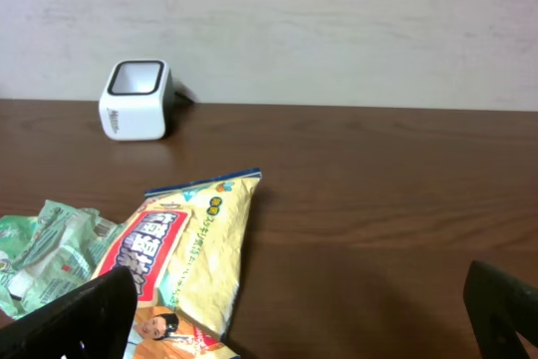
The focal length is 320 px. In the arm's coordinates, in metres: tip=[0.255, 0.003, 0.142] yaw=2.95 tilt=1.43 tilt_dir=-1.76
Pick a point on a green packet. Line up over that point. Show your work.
Green packet: pixel (49, 267)
Where the gripper would land: below the picture
Error right in the picture ~ -0.181 m
Error up in the picture ~ 0.100 m
Picture right, in the arm's axes = (cos(yaw), sin(yaw)) = (cos(2.95), sin(2.95)) = (-0.982, 0.190)
Picture up, in the arm's axes = (-sin(yaw), cos(yaw)) = (-0.190, -0.982)
Move = error right * picture right + error up * picture up = -0.181 * (-0.982, 0.190) + 0.100 * (-0.190, -0.982) = (0.159, -0.133) m
Target = tip + move = (0.255, 0.003) + (0.159, -0.133) = (0.414, -0.130) m
Length of the move = sqrt(0.159**2 + (-0.133)**2) = 0.207 m
Already lined up (within 0.02 m)? 0.207 >= 0.02, so no
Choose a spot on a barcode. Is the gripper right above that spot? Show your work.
Barcode: pixel (104, 227)
Where the gripper would land: below the picture
Error right in the picture ~ -0.176 m
Error up in the picture ~ 0.160 m
Picture right, in the arm's axes = (cos(yaw), sin(yaw)) = (cos(2.95), sin(2.95)) = (-0.982, 0.190)
Picture up, in the arm's axes = (-sin(yaw), cos(yaw)) = (-0.190, -0.982)
Move = error right * picture right + error up * picture up = -0.176 * (-0.982, 0.190) + 0.160 * (-0.190, -0.982) = (0.142, -0.191) m
Target = tip + move = (0.255, 0.003) + (0.142, -0.191) = (0.397, -0.188) m
Length of the move = sqrt(0.142**2 + (-0.191)**2) = 0.238 m
Lined up (within 0.02 m)? 0.238 >= 0.02, so no
